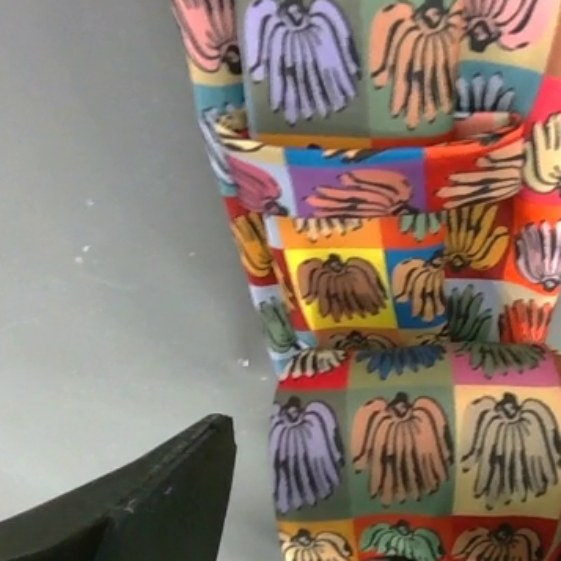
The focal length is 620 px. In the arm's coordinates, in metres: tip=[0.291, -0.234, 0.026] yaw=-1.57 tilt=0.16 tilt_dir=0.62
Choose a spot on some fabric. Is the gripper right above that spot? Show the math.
Fabric: pixel (401, 120)
Spot straight below the gripper: (379, 386)
Gap right in the picture ≈ 0.006 m
Gap up in the picture ≈ 0.078 m
Picture right, in the arm's axes = (cos(yaw), sin(yaw)) = (cos(-1.57), sin(-1.57)) = (0.001, -1.000)
Picture up, in the arm's axes = (-sin(yaw), cos(yaw)) = (1.000, 0.001)
Move = gap right * picture right + gap up * picture up = 0.006 * (0.001, -1.000) + 0.078 * (1.000, 0.001) = (0.078, -0.006) m
New position = tip + move = (0.291, -0.234) + (0.078, -0.006) = (0.369, -0.240) m
Distance to move = sqrt(0.078^2 + (-0.006)^2) = 0.078 m
Lined up (within 0.02 m)? 0.078 >= 0.02, so no
